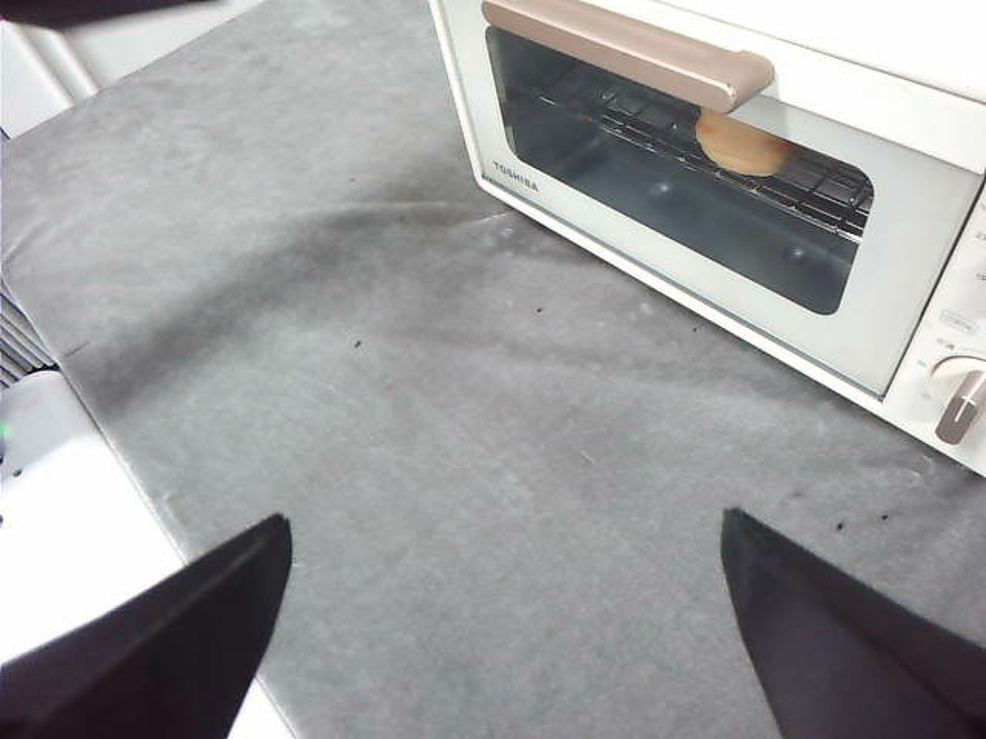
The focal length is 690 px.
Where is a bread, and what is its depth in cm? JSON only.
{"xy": [740, 145], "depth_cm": 34.6}
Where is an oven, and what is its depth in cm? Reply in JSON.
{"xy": [926, 233], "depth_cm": 26.0}
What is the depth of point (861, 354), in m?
0.331
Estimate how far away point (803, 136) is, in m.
0.271
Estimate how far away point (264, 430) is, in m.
0.436
